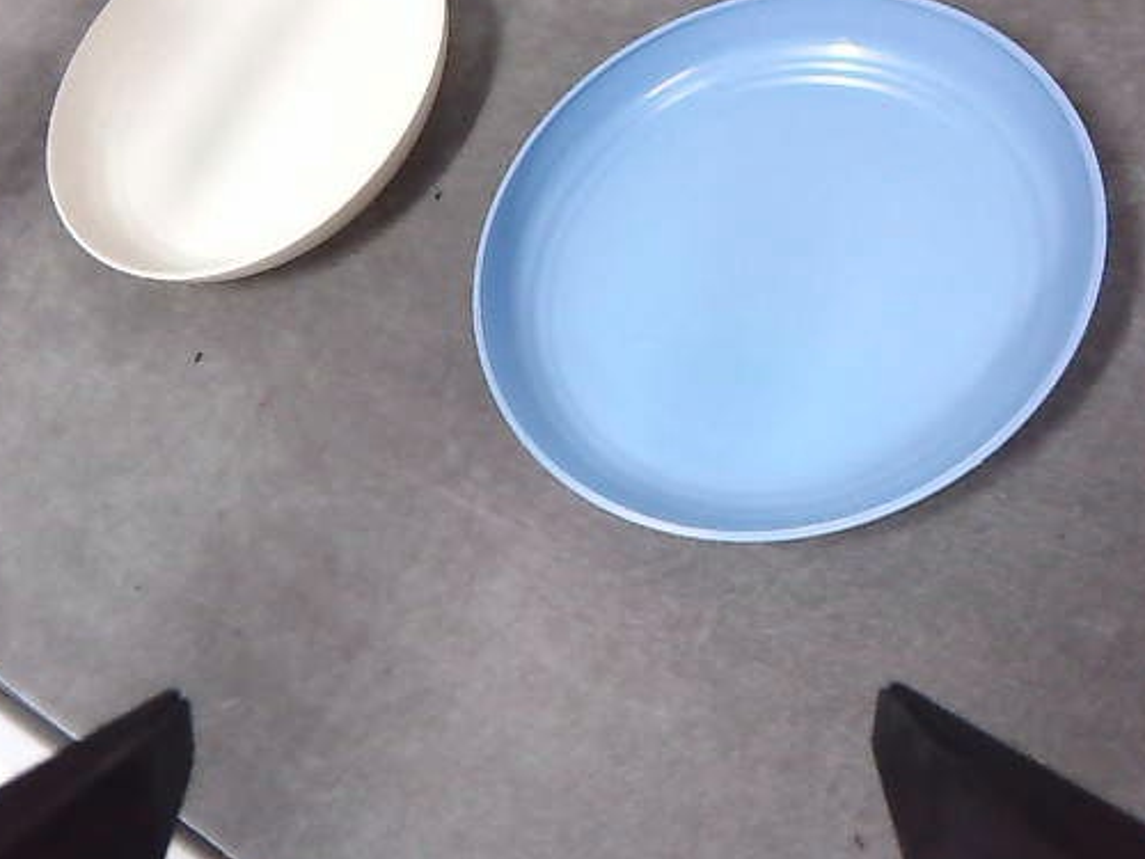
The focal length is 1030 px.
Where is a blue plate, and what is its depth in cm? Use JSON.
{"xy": [793, 253], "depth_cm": 35.3}
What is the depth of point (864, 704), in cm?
30.4
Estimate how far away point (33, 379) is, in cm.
46.6
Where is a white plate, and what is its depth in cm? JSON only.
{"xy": [248, 92], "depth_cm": 47.1}
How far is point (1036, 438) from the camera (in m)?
0.31
